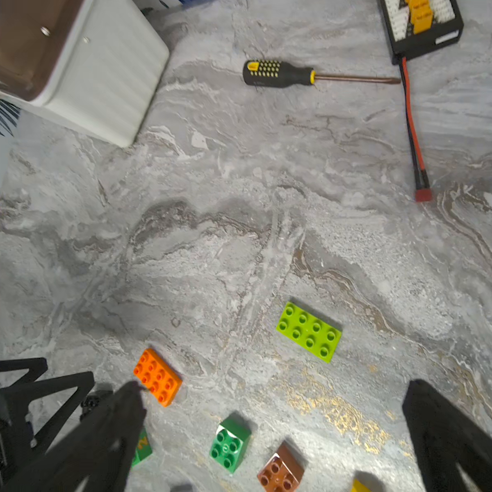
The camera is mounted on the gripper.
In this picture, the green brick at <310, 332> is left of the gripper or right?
Right

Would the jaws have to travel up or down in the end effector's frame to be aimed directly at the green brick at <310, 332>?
Down

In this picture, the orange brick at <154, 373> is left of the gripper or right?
Left

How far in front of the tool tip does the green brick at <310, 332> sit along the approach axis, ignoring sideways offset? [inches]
6.1in

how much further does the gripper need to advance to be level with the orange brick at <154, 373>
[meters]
0.173m

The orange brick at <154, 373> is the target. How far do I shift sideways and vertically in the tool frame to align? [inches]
6.1in left, 7.9in down

